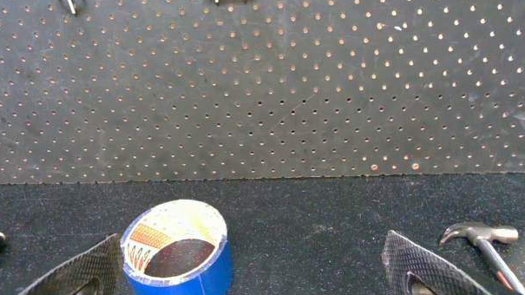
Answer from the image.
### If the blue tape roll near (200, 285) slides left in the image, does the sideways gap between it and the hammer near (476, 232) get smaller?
no

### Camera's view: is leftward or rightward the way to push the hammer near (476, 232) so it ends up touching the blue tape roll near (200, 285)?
leftward

